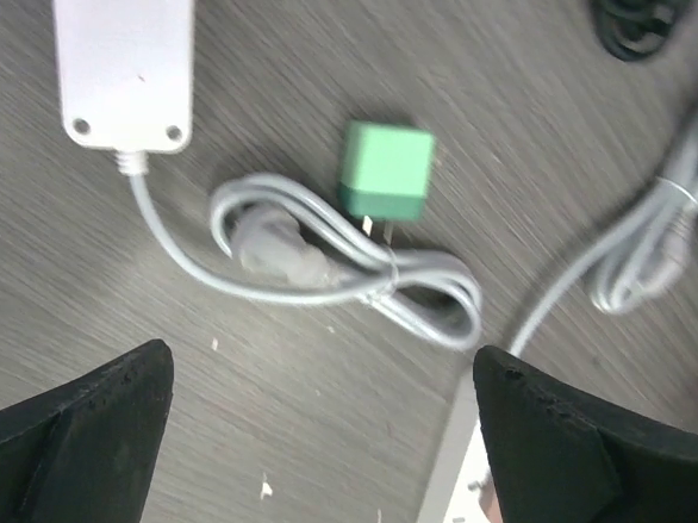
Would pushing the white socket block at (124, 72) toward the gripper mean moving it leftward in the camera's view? no
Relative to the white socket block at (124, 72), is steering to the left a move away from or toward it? toward
